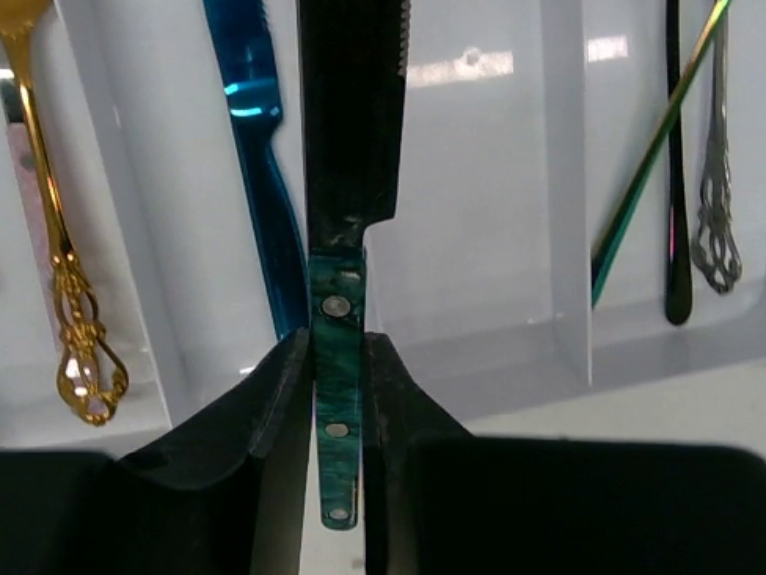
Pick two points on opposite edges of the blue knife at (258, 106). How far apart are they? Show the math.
Actual size ≈ 1.8 cm
Edge pixels: (230, 113), (279, 102)
Size in pixels = √((279 - 230)² + (113 - 102)²) = 50 px
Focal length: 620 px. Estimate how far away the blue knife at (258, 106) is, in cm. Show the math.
Distance from the camera = focal length · actual size / size in pixels = 620 · 1.8 / 50 = 22.3 cm
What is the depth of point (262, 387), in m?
0.10
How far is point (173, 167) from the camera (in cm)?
22.1
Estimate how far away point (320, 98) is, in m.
0.10
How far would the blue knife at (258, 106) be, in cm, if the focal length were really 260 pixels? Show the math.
Distance from the camera = focal length · actual size / size in pixels = 260 · 1.8 / 50 = 9.4 cm
